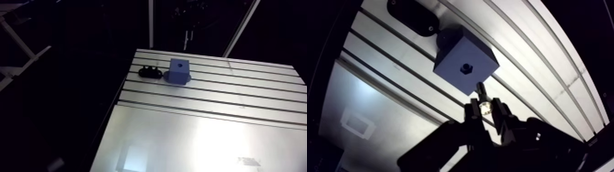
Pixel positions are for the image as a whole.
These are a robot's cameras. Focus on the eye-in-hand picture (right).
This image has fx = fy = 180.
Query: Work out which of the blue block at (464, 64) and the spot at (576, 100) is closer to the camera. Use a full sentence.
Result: In the depth comparison of the blue block at (464, 64) and the spot at (576, 100), the closer one is the blue block at (464, 64).
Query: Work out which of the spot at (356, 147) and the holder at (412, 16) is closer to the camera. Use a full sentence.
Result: In the depth comparison of the spot at (356, 147) and the holder at (412, 16), the closer one is the holder at (412, 16).
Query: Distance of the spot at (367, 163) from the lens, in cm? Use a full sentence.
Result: The estimated depth of the spot at (367, 163) from the camera is 54.5 cm.
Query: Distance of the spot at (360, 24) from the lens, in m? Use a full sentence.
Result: Measured from the camera, the spot at (360, 24) is 0.290 m away.
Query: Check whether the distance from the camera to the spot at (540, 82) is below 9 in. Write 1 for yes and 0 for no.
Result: 0
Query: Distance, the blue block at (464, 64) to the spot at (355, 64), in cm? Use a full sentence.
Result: Going straight from the blue block at (464, 64) to the spot at (355, 64) covers 24.2 cm.
